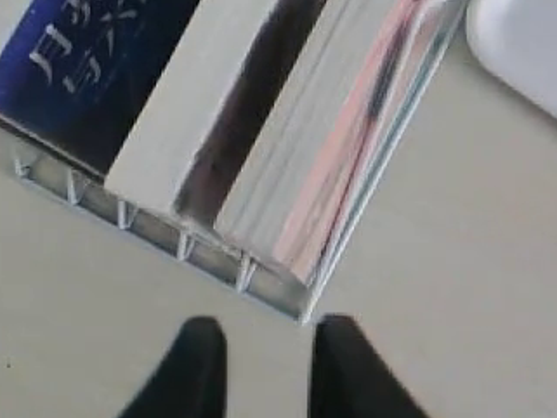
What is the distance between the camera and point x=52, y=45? 228 millimetres.
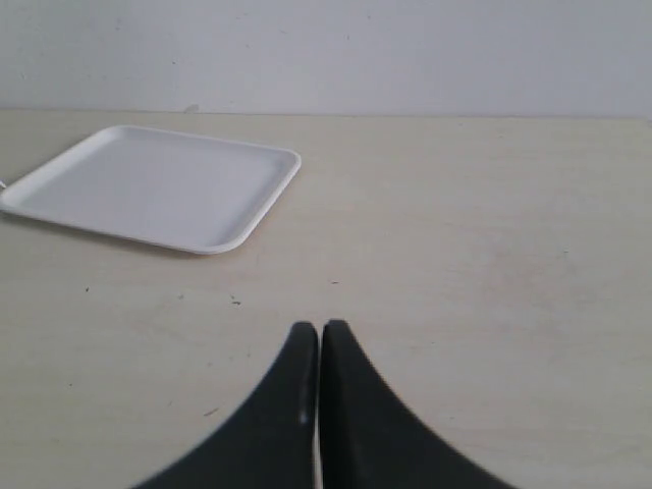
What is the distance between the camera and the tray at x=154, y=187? 519 millimetres.
